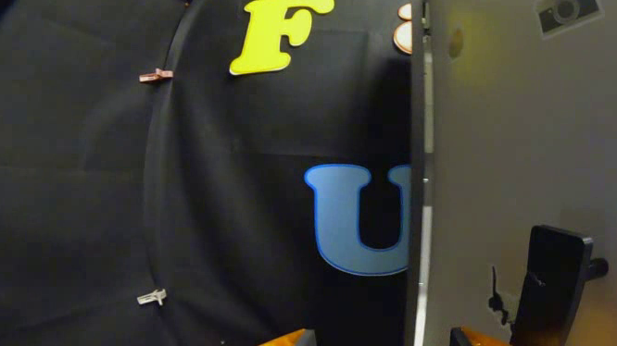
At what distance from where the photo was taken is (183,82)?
82.4 cm

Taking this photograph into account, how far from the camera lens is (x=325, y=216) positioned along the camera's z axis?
704 mm

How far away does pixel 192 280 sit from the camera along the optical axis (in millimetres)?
783

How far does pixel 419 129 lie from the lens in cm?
29.6

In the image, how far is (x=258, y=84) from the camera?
2.538 ft

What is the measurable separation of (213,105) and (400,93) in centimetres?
51.1

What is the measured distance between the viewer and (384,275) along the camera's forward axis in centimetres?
65.6

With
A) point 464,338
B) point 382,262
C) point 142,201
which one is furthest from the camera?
point 142,201

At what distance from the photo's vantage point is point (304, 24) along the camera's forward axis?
75.3cm

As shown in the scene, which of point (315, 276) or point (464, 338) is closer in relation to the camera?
point (464, 338)

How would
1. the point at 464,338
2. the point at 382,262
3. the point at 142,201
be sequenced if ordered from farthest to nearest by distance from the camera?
the point at 142,201
the point at 382,262
the point at 464,338

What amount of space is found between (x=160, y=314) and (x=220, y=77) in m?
0.803

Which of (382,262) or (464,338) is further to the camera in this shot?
(382,262)

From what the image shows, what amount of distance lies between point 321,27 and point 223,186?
1.823 ft

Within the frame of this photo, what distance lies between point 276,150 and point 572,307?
71.5 cm

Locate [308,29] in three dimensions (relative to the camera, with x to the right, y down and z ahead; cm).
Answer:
(-2.3, -45.9, 74.8)

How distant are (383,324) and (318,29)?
0.916 metres

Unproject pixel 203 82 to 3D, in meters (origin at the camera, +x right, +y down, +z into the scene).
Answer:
(-0.328, -0.303, 0.815)

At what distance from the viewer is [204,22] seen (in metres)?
0.844

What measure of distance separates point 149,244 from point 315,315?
0.527 meters

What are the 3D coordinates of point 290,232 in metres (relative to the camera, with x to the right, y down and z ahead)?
(-0.049, 0.167, 0.729)

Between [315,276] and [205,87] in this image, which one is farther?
[205,87]

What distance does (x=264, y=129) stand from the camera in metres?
0.760
